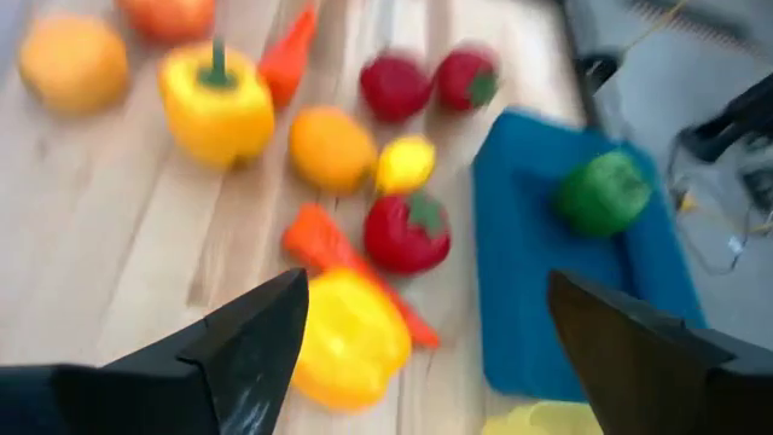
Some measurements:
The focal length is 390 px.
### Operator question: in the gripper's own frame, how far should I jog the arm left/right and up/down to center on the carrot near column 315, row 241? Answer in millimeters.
67 millimeters left / 57 millimeters down.

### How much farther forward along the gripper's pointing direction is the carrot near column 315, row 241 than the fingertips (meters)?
0.166 meters.

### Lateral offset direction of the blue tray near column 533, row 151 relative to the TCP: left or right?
Right.

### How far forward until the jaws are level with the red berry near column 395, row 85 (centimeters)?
27.8 centimeters.

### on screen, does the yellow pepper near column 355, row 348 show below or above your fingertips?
Below.

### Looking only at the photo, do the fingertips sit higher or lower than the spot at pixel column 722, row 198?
Lower.

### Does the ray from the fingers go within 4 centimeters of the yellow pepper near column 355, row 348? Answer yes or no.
No.

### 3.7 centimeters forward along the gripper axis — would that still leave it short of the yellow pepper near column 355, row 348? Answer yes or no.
Yes.

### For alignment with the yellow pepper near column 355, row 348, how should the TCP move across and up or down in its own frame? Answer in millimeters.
32 millimeters left / 91 millimeters down.

